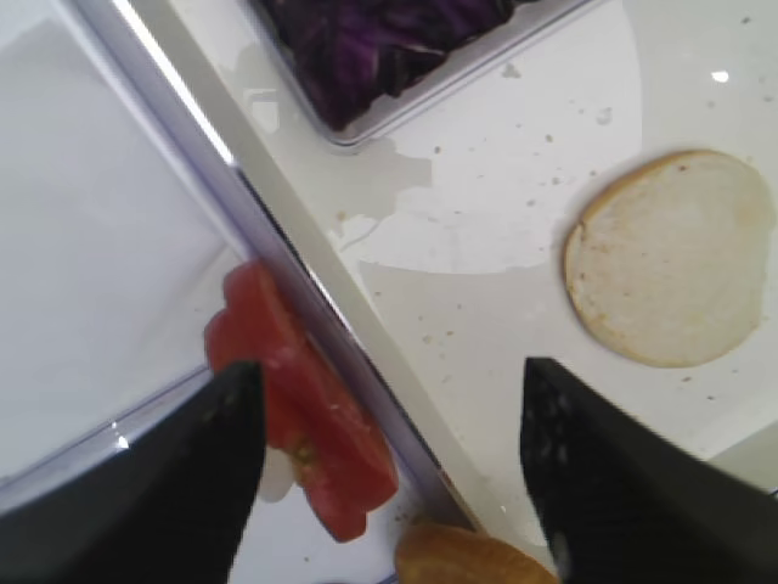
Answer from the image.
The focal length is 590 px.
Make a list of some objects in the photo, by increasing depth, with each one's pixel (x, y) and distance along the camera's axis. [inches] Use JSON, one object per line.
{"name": "purple cabbage", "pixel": [347, 55], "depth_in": 7.0}
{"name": "metal tray", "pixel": [529, 21], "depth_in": 8.4}
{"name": "round flatbread", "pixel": [666, 268], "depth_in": 9.6}
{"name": "metal tray", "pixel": [283, 540], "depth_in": 10.6}

